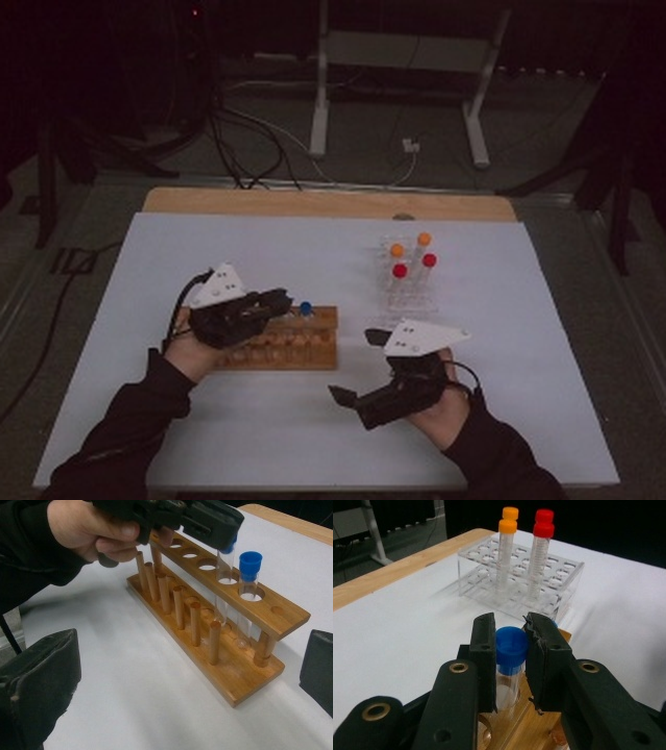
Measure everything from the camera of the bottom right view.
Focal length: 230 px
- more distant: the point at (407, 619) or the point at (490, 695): The point at (407, 619)
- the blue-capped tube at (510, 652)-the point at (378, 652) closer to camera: The blue-capped tube at (510, 652)
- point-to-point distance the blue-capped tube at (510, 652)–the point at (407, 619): 9.9 in
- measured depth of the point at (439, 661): 10.1 in
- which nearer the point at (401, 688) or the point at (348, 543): The point at (401, 688)
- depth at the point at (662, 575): 17.5 in
